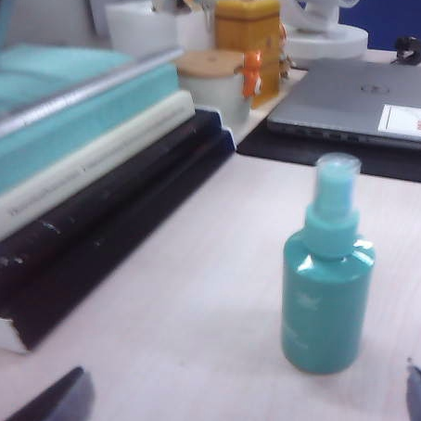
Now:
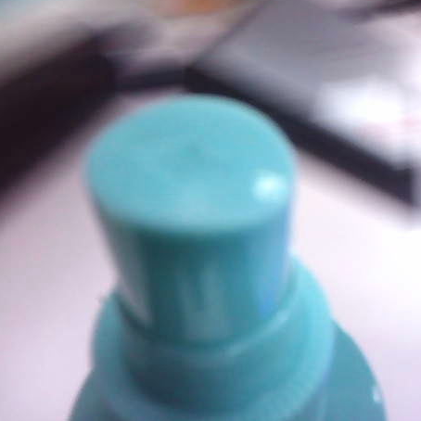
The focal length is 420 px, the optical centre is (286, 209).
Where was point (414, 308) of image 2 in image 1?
out of view
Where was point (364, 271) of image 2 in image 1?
[413, 233]
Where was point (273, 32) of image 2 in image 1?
[297, 105]
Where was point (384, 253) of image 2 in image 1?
out of view
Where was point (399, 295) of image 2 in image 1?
out of view
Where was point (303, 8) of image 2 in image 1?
[318, 87]
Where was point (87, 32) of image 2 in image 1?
[168, 128]
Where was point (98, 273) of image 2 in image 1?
[204, 265]
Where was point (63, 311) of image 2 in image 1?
[186, 288]
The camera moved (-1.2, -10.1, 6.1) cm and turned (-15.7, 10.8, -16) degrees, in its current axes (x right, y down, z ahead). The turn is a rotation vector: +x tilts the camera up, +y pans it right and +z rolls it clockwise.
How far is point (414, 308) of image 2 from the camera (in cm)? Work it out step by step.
Same point in image 1: out of view, so can't triangulate
Depth by eye ≈ 29.2 cm
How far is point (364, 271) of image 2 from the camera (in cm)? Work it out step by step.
Same point in image 1: (413, 233)
Lens distortion: small
With the camera's turn undone = (413, 233) rotated by (15.7, -10.8, 16) degrees = (337, 142)
Shift in y = 142 - 271 = -129 px
Pixels from centre = 142 - 209 = -67 px
Depth = (focal length · move down - pixels from centre · move ahead) / shift = (420 · (-10.1) - (-67) · 6.1) / (-129) = (-4242 - (-408.7)) / (-129) = -3833.3 / (-129) = 29.7 cm
